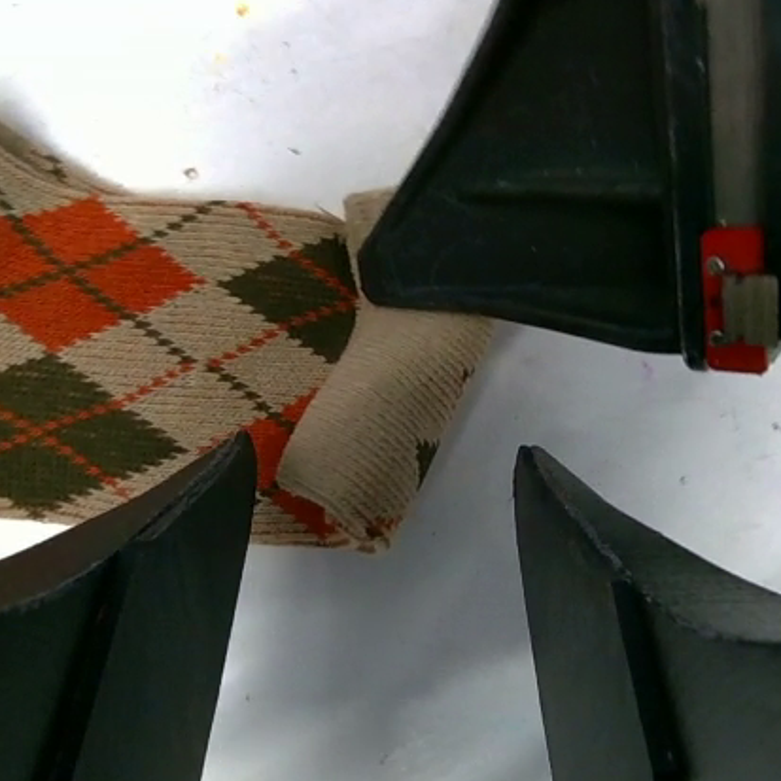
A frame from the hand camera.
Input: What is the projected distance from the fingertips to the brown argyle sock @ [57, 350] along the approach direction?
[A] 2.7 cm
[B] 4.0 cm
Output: A
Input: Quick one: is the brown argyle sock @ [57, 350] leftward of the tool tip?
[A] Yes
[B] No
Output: A
